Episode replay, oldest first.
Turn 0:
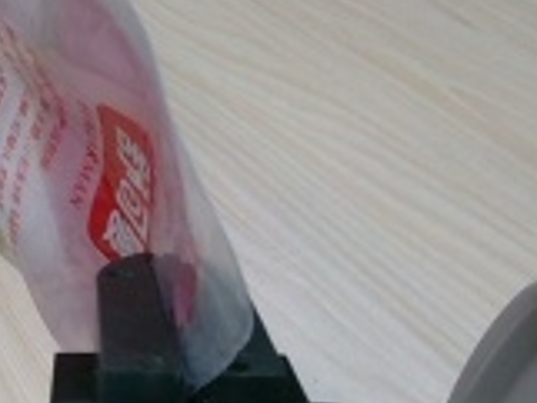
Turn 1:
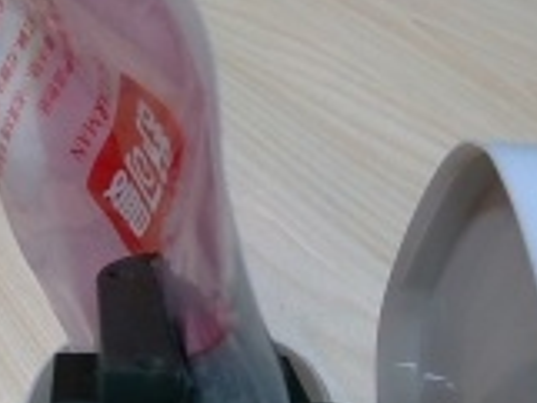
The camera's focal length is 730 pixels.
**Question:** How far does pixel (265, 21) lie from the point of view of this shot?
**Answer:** 17.7 in

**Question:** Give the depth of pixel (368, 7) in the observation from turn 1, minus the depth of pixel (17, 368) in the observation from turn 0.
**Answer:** 6.4 in

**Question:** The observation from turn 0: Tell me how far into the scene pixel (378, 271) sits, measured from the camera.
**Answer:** 13.8 in

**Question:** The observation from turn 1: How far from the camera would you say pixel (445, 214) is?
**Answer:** 5.6 in

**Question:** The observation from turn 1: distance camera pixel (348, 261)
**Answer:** 13.0 in

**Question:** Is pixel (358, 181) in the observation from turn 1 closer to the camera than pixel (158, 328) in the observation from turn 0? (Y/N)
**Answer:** N

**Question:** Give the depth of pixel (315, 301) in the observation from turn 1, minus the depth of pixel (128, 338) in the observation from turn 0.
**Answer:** 9.1 in

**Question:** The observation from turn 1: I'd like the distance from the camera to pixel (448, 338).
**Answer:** 5.9 in

